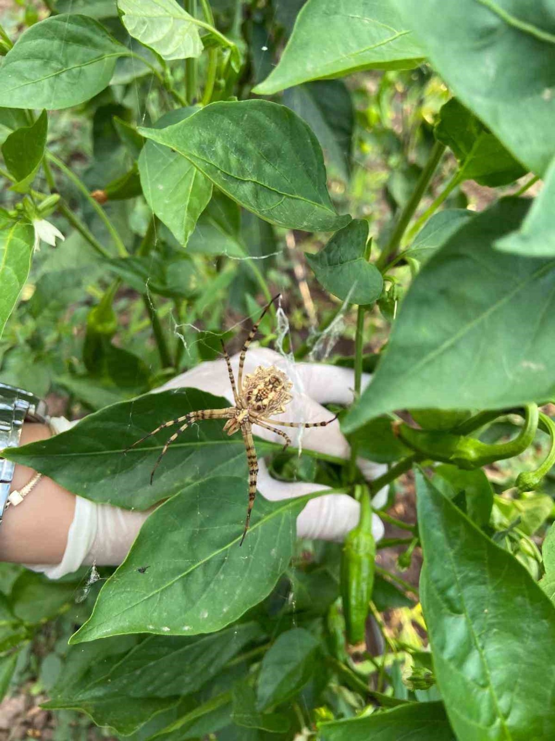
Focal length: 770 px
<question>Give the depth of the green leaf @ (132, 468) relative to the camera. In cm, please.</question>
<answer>about 26.1 cm</answer>
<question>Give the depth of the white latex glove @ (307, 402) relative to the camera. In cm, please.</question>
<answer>about 36.2 cm</answer>
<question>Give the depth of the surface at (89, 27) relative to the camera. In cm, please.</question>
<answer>about 25.5 cm</answer>
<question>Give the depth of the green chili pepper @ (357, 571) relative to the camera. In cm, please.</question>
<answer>about 27.8 cm</answer>
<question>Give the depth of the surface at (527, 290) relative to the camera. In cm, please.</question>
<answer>about 16.4 cm</answer>
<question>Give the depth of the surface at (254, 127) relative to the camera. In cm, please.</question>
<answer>about 21.3 cm</answer>
